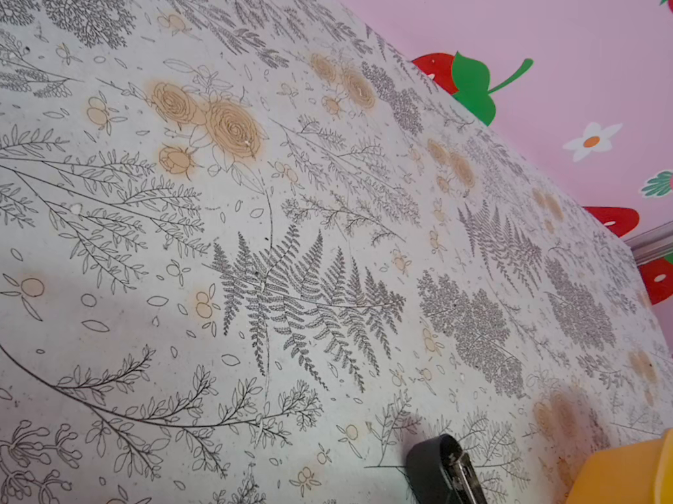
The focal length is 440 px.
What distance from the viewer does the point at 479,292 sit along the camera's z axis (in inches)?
16.32

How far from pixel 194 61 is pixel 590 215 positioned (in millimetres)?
661

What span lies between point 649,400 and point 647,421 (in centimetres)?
4.1

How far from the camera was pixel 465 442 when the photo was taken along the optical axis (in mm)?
311

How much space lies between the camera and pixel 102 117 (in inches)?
8.54

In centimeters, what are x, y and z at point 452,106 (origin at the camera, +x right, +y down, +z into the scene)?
(12.6, -15.3, 56.1)

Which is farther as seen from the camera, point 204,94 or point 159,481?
point 204,94

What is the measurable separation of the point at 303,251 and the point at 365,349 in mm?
71

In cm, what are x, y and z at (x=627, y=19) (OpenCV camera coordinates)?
(29.8, -22.6, 56.7)

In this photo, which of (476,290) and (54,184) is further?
(476,290)

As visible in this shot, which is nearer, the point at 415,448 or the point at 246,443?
the point at 246,443

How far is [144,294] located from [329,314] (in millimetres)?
118

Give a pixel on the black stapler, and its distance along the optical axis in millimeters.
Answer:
(447,486), 243 millimeters

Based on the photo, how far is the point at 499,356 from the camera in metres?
0.391

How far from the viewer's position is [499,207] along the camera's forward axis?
0.527 metres

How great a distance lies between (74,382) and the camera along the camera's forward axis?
15.4cm

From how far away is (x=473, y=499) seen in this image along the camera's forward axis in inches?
9.61

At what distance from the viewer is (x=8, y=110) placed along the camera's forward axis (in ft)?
0.598
